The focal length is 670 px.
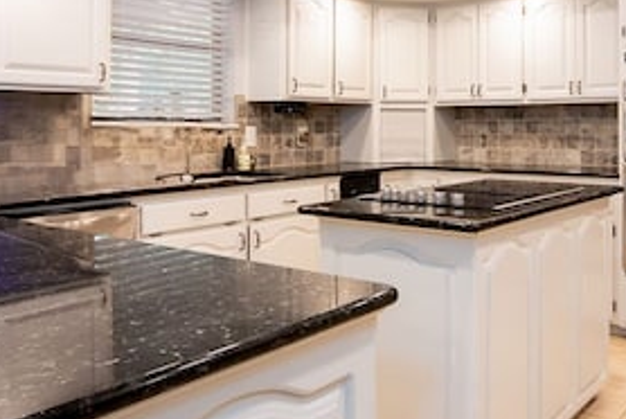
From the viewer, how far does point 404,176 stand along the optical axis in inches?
184

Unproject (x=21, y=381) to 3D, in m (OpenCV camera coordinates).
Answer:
(-0.34, 0.20, 0.92)

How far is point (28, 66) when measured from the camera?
3.01m

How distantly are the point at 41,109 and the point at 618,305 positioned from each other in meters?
3.23

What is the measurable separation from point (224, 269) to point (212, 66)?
9.87 feet

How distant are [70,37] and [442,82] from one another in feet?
8.41

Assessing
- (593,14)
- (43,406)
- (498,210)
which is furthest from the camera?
(593,14)

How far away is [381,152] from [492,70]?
98cm

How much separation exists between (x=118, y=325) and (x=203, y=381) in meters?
0.22

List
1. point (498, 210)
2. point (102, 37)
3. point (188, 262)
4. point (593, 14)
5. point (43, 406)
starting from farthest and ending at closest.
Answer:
point (593, 14)
point (102, 37)
point (498, 210)
point (188, 262)
point (43, 406)

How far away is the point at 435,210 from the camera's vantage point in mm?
2269

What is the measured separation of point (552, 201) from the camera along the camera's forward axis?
2.40 meters

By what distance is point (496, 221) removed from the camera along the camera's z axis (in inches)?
78.9

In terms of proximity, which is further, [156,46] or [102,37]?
[156,46]

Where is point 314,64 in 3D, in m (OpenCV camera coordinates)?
(0.02, -0.95, 4.31)

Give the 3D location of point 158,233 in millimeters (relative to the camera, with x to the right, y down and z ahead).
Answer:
(-704, 89, 3391)

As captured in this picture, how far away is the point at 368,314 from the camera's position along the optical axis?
1242 mm

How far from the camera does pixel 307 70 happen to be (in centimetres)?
428

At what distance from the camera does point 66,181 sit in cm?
355

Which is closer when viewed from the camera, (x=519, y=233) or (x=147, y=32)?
(x=519, y=233)

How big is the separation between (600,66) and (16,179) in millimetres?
3261

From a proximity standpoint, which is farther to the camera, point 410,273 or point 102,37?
point 102,37

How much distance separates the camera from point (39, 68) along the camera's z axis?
120 inches
